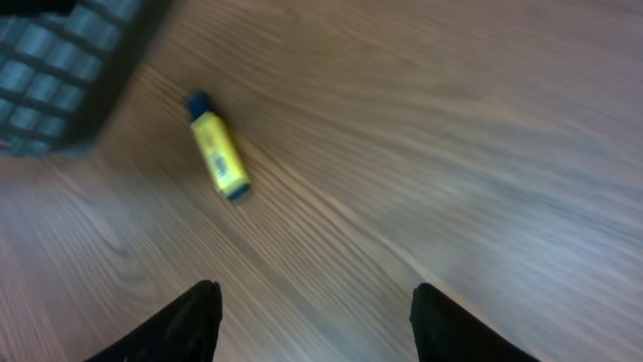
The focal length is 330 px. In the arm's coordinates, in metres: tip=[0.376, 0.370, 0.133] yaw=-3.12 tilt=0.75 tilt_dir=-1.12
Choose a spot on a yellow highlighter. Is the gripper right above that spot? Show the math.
Yellow highlighter: pixel (217, 149)
Where the gripper would land: (393, 276)
Error right in the image ~ -0.144 m
Error up in the image ~ 0.103 m
Image right, in the arm's axes = (cos(yaw), sin(yaw)) = (cos(-3.12), sin(-3.12)) = (-1.000, -0.022)
Image up, in the arm's axes = (-sin(yaw), cos(yaw)) = (0.022, -1.000)
Move = error right * image right + error up * image up = -0.144 * (-1.000, -0.022) + 0.103 * (0.022, -1.000) = (0.146, -0.100) m
Target = tip + move = (0.376, 0.370) + (0.146, -0.100) = (0.522, 0.270) m
Distance to move = sqrt(0.146**2 + (-0.100)**2) = 0.177 m
Lined up (within 0.02 m)? 0.177 >= 0.02, so no
